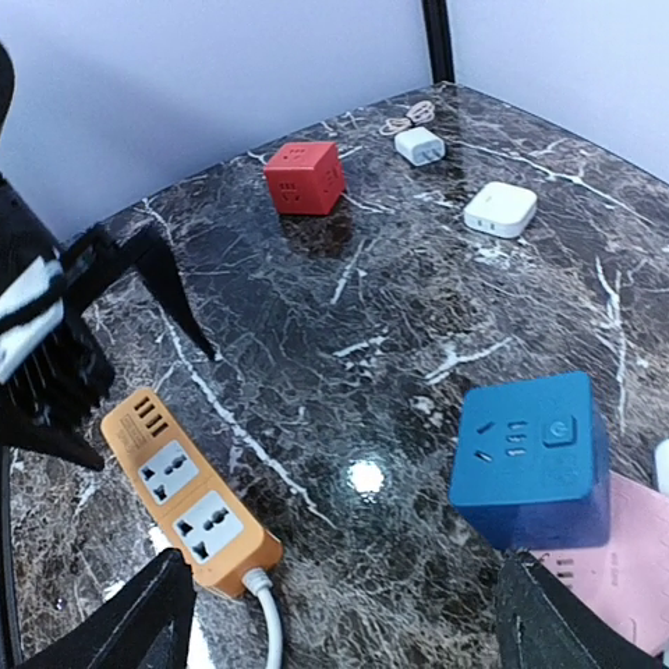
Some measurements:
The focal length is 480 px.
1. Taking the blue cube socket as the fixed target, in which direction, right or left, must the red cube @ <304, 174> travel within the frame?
Right
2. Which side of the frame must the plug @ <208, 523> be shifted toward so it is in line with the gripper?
Right
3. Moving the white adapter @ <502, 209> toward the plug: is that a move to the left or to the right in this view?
Left
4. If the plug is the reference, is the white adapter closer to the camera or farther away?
Farther
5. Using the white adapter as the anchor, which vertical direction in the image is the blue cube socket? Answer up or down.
Down
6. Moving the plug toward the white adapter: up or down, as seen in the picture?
Up
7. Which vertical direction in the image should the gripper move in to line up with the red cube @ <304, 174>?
Up
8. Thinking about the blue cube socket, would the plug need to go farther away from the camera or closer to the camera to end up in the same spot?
Closer
